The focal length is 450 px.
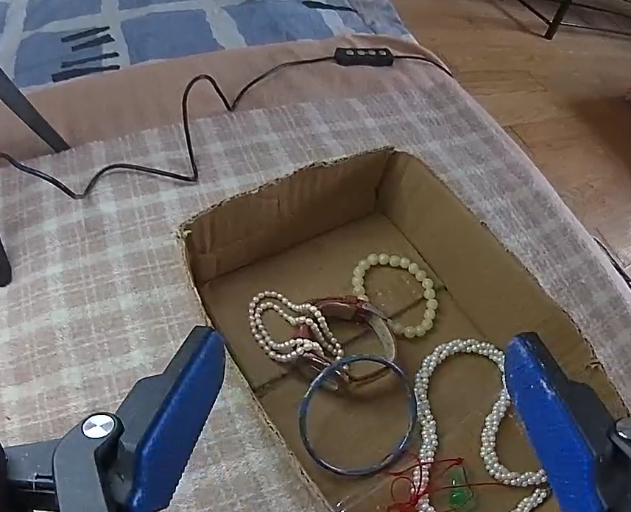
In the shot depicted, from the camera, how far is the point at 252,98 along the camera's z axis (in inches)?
16.05

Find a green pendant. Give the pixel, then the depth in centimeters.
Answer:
[451, 493], 22.8 centimeters

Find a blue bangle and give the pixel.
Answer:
(357, 416)

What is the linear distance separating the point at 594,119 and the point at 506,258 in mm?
1205

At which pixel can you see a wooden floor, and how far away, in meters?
(617,165), 1.031 meters

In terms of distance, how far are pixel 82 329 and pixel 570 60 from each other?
170.4 cm

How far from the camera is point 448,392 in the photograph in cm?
27.0

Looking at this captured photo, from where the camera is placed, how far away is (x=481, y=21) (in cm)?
138.4

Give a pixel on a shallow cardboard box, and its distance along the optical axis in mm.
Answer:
[470, 268], 292 mm

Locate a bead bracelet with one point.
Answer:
(397, 285)

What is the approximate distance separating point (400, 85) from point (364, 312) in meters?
0.29

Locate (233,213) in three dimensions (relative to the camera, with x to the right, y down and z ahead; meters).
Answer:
(-0.048, -0.024, 0.264)

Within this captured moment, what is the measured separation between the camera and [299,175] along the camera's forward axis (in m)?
0.28

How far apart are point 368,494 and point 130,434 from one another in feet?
0.63

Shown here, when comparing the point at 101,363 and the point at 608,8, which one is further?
the point at 608,8

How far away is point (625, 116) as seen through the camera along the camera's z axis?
1208 mm

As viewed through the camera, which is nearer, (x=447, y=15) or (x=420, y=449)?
(x=420, y=449)

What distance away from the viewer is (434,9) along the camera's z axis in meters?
1.37

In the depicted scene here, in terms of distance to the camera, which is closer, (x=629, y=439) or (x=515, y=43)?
(x=629, y=439)

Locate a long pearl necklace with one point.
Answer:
(490,463)

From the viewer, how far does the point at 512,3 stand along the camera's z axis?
1.57 m

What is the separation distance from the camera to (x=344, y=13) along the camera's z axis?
1.877 feet

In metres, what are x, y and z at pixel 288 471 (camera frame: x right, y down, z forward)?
(-0.017, 0.121, 0.235)
